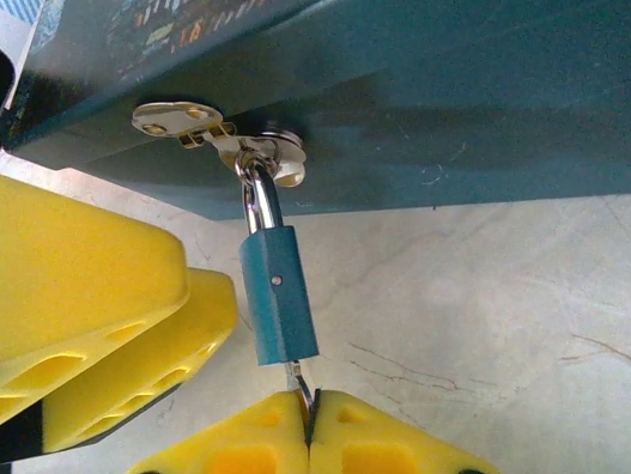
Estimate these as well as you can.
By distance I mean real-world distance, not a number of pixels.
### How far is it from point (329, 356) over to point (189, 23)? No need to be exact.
0.09 metres

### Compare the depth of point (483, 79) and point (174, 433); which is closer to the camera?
point (483, 79)

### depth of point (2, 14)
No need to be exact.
0.58 metres

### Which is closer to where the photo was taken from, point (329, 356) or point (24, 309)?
point (24, 309)

